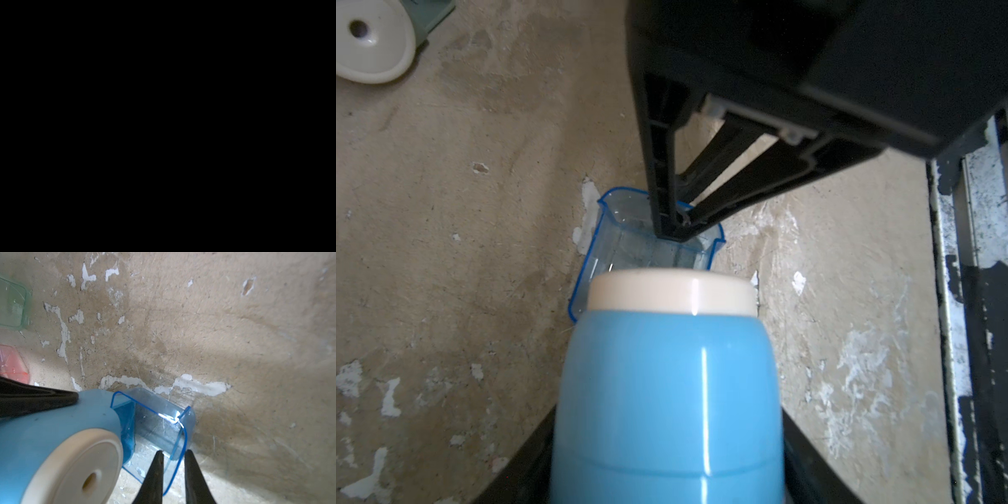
The side of the gripper that the green tray at pixel (4, 301) is on is the left.
Seen from the camera, the green tray at pixel (4, 301) lies at a depth of 186 millimeters.
To line the gripper up with the green tray at pixel (4, 301) in its own frame, it must move 88 millimeters up.
